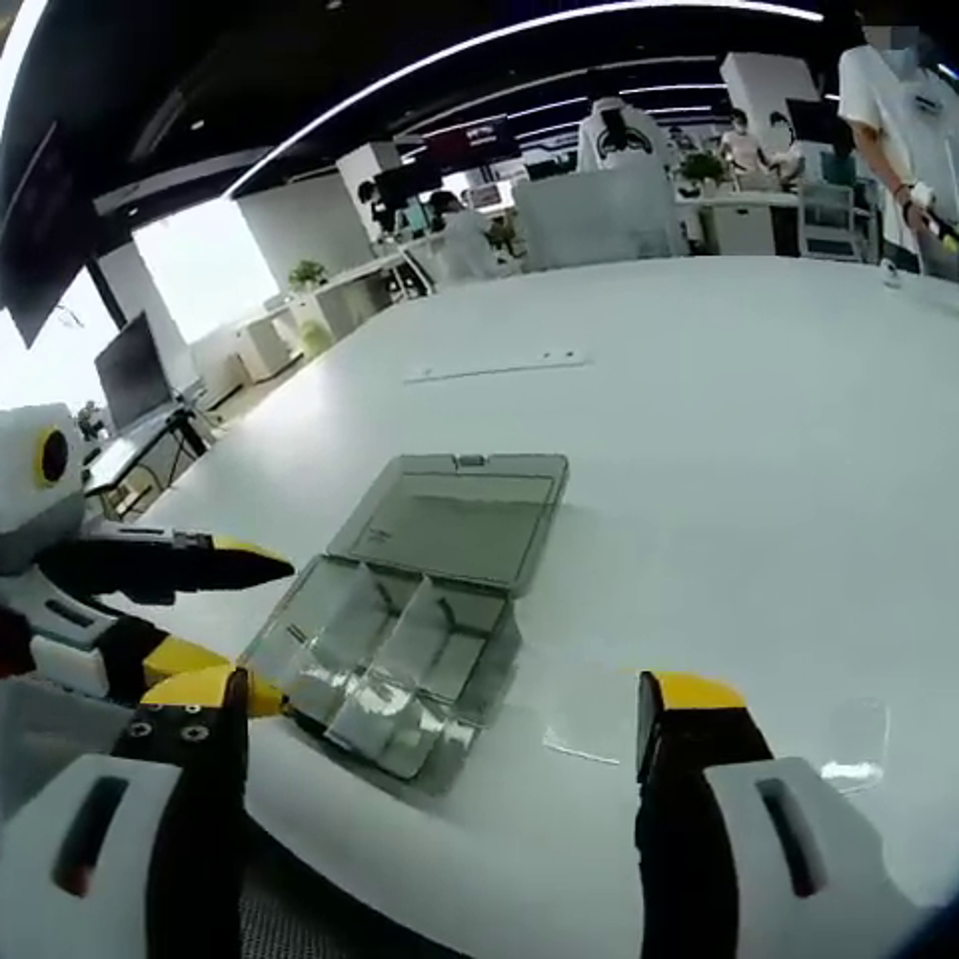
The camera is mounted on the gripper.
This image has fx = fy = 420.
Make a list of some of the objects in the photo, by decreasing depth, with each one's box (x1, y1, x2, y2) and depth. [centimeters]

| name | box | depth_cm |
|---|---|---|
| green potted plant | [288, 260, 328, 294] | 407.7 |
| black monitor | [374, 160, 444, 210] | 320.9 |
| black monitor | [426, 118, 521, 174] | 229.0 |
| white office chair | [402, 240, 440, 296] | 210.2 |
| white office chair | [513, 164, 687, 270] | 89.4 |
| black monitor | [96, 314, 172, 430] | 81.6 |
| clear plastic bag | [543, 657, 639, 769] | 19.4 |

